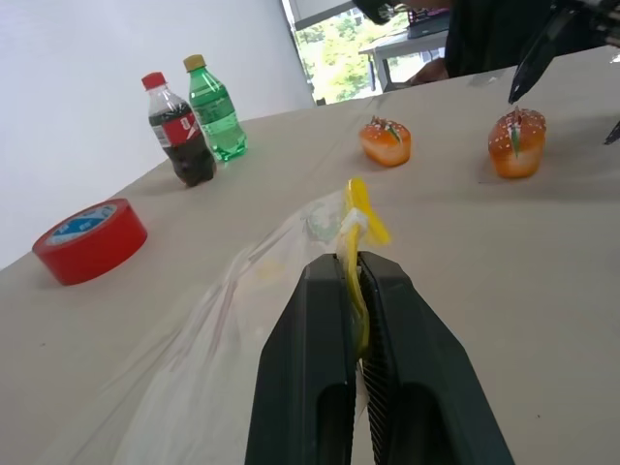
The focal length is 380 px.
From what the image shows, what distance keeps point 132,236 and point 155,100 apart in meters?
0.193

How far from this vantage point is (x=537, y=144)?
0.285m

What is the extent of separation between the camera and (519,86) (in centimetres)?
30.9

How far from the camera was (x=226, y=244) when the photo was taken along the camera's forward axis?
377 millimetres

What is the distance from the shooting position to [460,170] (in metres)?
0.337

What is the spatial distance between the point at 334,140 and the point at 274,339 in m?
0.483

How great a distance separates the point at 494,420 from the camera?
0.184 feet

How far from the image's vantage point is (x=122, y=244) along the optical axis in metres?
0.441

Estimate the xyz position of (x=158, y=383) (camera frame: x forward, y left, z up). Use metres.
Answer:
(0.244, 0.098, -0.096)

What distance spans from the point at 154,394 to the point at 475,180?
28.5 cm

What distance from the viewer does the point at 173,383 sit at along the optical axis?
0.785ft

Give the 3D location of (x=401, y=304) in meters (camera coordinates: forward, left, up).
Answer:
(0.071, -0.017, -0.013)

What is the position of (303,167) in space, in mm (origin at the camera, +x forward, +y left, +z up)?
(485, 9, 86)

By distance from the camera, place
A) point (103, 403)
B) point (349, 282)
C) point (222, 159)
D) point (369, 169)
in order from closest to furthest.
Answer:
point (349, 282) → point (103, 403) → point (369, 169) → point (222, 159)

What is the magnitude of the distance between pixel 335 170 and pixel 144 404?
0.299m

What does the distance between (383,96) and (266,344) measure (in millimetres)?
641

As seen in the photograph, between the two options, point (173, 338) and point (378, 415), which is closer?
point (378, 415)

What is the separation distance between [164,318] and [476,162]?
0.297 m

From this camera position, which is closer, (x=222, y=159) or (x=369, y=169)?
(x=369, y=169)

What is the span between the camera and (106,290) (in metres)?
0.387

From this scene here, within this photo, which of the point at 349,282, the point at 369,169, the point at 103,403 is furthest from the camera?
the point at 369,169

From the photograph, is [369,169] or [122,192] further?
[122,192]

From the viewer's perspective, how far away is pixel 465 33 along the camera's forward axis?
84.2 cm
